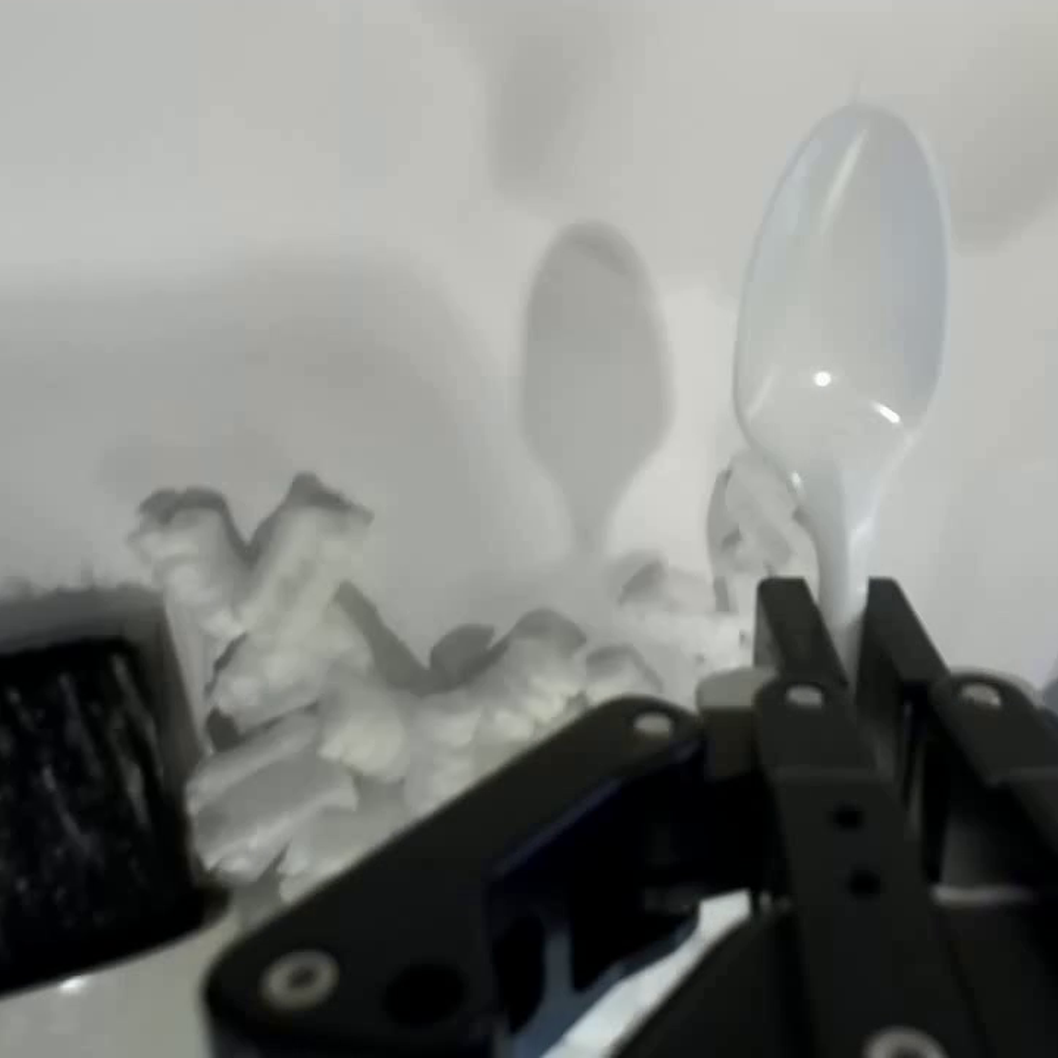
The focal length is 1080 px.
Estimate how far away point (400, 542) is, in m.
0.22
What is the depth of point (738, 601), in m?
0.23
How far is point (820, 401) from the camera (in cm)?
16.3
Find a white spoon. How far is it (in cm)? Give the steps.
Position in the image: (847, 276)
Endpoints: (734, 360), (927, 408)
Apparent size = √((927 − 734)² + (408 − 360)²) = 199 px
Real size ≈ 3.0 cm
Depth = focal length × real size ÷ apparent size = 1080 × 3.0 ÷ 199 = 16.3 cm
